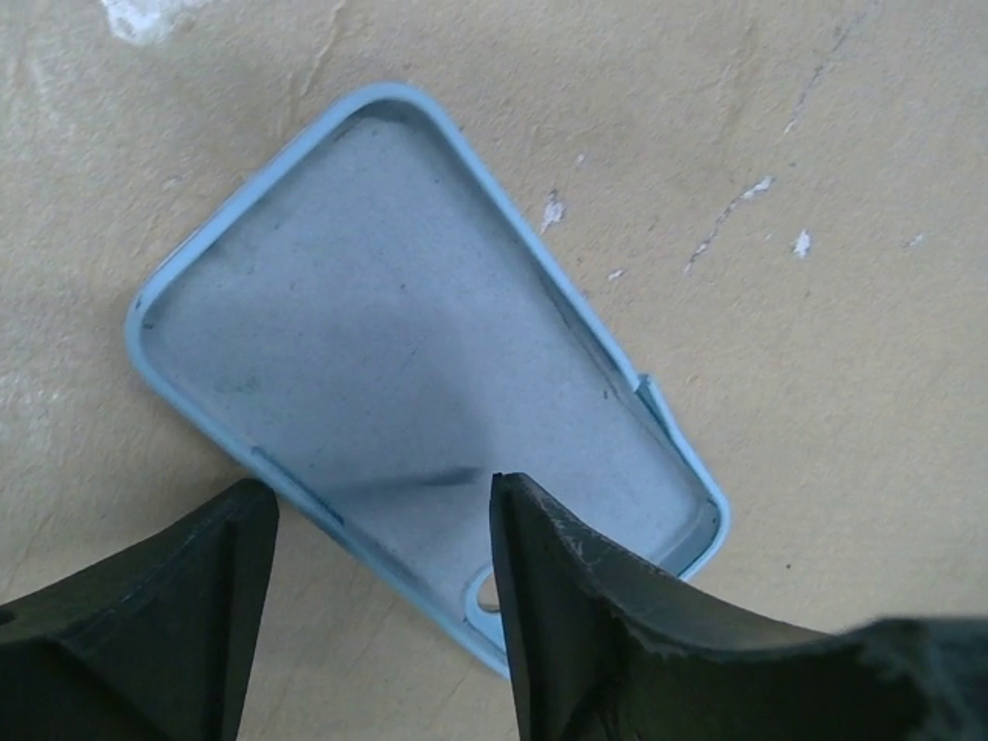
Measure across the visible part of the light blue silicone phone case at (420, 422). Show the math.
Actual size ~ 8.0 cm
Edge pixels: (312, 519), (573, 287)
Size in pixels = sqrt((573 - 312)**2 + (519 - 287)**2) = 349 px
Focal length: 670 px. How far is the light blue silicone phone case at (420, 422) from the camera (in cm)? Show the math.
Distance from the camera = focal length * actual size / size in pixels = 670 * 8.0 / 349 = 15.4 cm
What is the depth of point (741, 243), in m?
0.16
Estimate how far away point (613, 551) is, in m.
0.10
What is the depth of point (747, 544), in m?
0.20
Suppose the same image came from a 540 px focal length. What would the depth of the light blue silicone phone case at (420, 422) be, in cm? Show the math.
Distance from the camera = focal length * actual size / size in pixels = 540 * 8.0 / 349 = 12.4 cm
